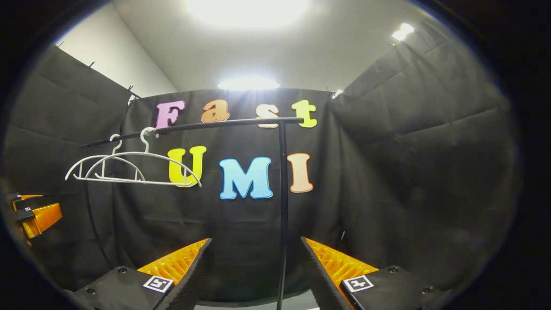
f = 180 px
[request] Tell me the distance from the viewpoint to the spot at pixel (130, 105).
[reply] Depth: 108.7 centimetres.
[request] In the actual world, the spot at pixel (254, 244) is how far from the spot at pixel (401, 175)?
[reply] Around 94.4 centimetres, point to point.
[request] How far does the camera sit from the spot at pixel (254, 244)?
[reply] Somewhere near 93.6 centimetres.
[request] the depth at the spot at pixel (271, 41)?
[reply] Looks like 171.7 centimetres.
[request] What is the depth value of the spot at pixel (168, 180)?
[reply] Looks like 98.0 centimetres.
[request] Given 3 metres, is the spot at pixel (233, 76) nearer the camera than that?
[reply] yes
